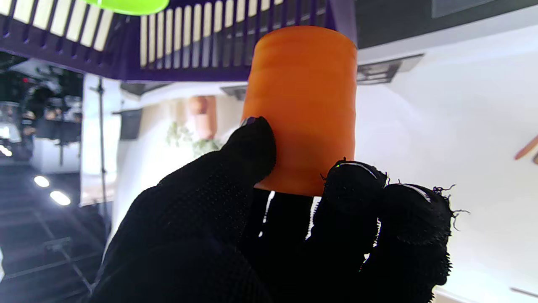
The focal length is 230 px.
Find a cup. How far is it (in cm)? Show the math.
Location: (302, 100)
Opposite edges: (297, 194), (301, 25)
Size in pixels = sqrt((301 - 297)^2 + (194 - 25)^2) = 169 px
Actual size: about 8.9 cm
Depth = focal length * actual size / size in pixels = 230 * 8.9 / 169 = 12.1 cm
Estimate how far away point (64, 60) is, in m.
0.37
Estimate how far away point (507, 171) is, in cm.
32.2
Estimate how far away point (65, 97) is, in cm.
294.8
